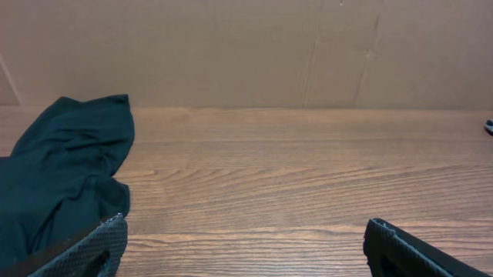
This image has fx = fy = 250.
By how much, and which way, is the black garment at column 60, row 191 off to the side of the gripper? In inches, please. 8.7 inches to the left
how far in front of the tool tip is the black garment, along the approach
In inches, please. approximately 6.5 inches
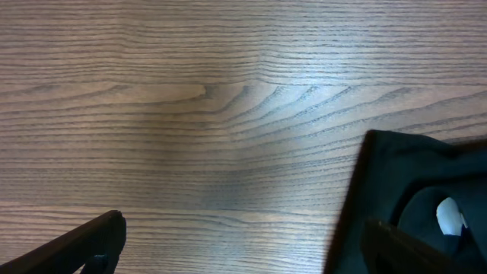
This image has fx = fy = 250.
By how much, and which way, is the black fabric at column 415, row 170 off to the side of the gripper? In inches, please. 6.2 inches to the right
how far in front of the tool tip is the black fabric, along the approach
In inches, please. approximately 4.7 inches
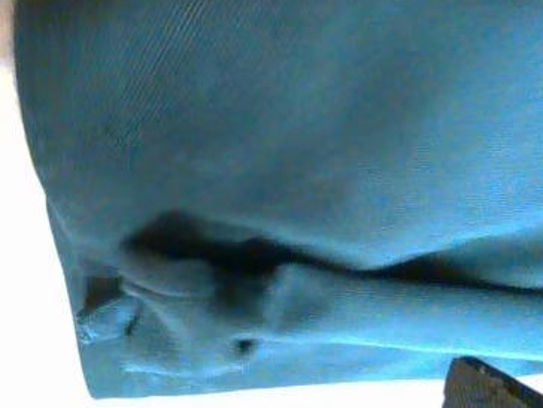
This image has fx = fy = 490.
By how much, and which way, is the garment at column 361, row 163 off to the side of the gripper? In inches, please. 1.4 inches to the right
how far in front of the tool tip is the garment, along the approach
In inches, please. approximately 1.6 inches
